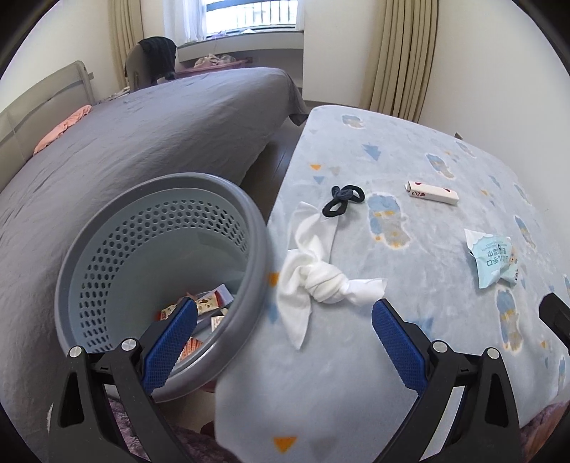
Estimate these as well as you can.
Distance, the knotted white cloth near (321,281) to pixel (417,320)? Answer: around 98 mm
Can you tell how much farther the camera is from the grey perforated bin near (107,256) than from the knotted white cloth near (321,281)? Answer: around 88 mm
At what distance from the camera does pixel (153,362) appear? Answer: around 60 mm
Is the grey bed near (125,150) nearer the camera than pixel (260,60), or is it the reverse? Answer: the grey bed near (125,150)
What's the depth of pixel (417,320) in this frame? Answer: around 155 mm
